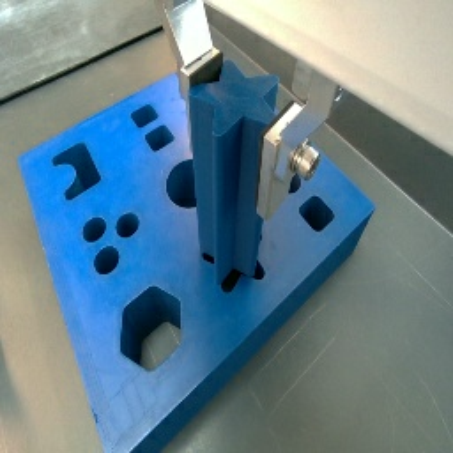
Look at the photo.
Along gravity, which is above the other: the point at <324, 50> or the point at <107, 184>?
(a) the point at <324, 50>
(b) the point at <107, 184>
a
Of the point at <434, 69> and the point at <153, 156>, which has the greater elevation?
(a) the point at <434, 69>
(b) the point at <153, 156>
a
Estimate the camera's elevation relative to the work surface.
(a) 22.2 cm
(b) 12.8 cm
a
